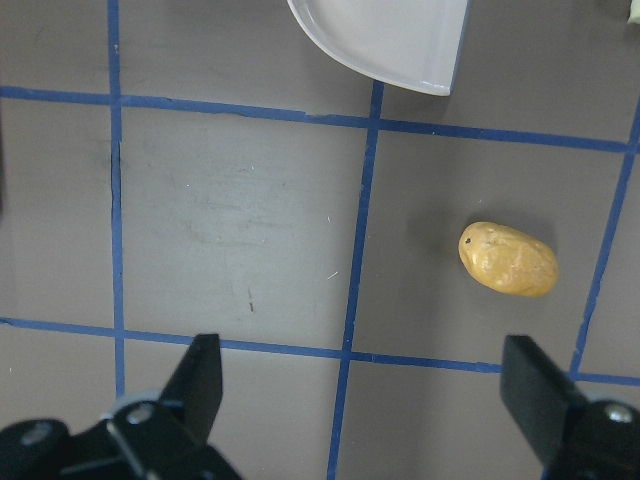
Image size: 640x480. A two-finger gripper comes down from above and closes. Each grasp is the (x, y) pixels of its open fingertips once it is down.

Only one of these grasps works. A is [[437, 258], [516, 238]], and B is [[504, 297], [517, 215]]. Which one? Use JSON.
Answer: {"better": "B", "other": "finger_hits_object"}

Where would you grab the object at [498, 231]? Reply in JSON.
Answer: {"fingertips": [[492, 294], [519, 217]]}

